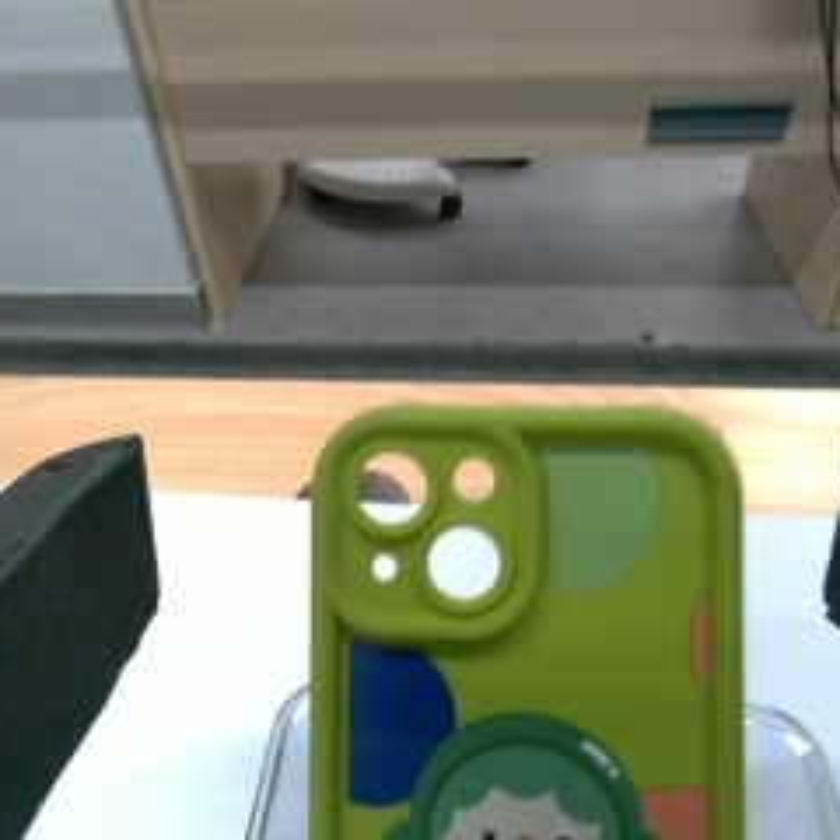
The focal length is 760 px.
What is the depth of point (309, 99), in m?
1.231
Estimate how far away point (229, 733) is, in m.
0.220
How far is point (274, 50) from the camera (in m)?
1.185
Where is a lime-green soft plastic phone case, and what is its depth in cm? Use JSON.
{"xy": [530, 624], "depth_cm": 13.7}
